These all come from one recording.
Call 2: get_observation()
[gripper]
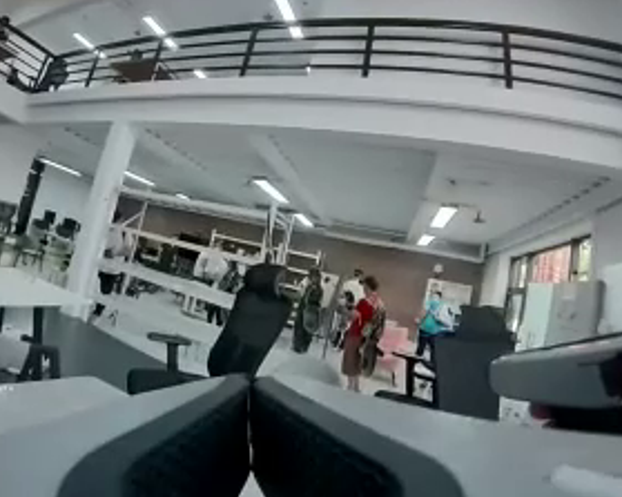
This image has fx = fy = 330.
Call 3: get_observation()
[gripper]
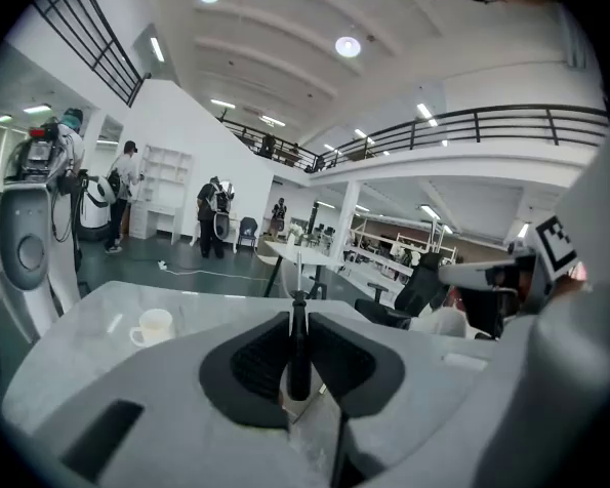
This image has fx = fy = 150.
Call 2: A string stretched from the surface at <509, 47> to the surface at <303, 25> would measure 211cm.
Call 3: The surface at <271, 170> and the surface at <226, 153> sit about 117cm from each other.
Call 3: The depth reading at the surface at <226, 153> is 296cm.
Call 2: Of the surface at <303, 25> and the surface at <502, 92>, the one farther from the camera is the surface at <303, 25>.
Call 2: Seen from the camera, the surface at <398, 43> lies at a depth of 307cm.
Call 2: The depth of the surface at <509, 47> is 276cm.
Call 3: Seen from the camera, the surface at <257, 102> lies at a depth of 536cm.
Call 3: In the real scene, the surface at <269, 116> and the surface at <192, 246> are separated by 729cm, point to point.
